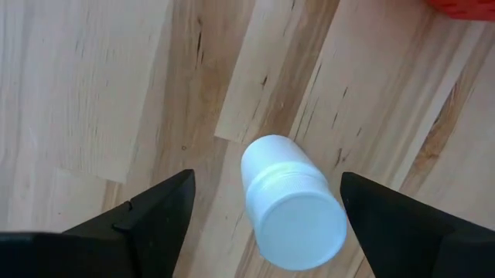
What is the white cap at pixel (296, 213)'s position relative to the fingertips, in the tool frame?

0.7 centimetres right / 0.0 centimetres down / 2.0 centimetres back.

